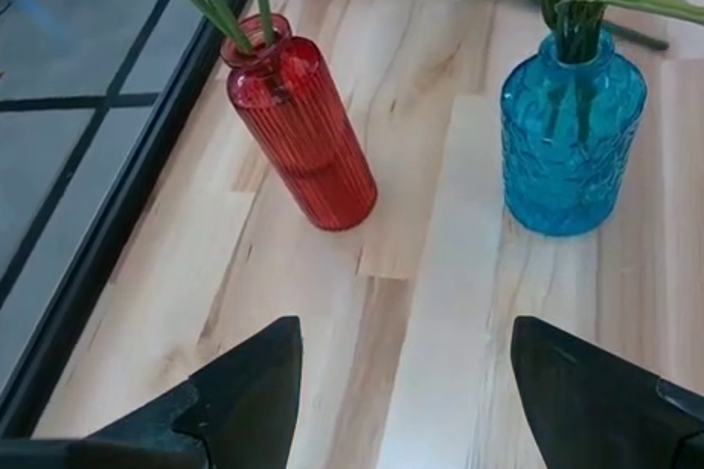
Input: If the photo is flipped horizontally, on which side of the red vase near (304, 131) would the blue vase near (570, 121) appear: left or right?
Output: Left.
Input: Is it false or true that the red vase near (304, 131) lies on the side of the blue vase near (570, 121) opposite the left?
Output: False.
